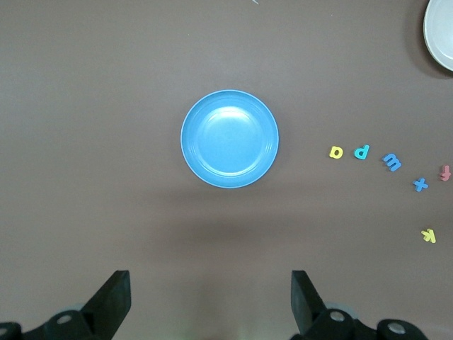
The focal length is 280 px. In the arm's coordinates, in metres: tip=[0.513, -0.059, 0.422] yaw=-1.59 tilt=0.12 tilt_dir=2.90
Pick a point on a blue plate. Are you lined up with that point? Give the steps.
Blue plate: pixel (228, 131)
Spot straight below the gripper: (229, 161)
Error right in the picture ≈ 0.001 m
Error up in the picture ≈ 0.062 m
Picture right, in the arm's axes = (cos(yaw), sin(yaw)) = (cos(-1.59), sin(-1.59)) = (-0.019, -1.000)
Picture up, in the arm's axes = (-sin(yaw), cos(yaw)) = (1.000, -0.019)
Move = error right * picture right + error up * picture up = 0.001 * (-0.019, -1.000) + 0.062 * (1.000, -0.019) = (0.062, -0.002) m
Goal = tip + move = (0.513, -0.059) + (0.062, -0.002) = (0.575, -0.061) m
Length of the move = sqrt(0.062^2 + (-0.002)^2) = 0.062 m
Lined up (within 0.02 m)? 0.062 >= 0.02, so no
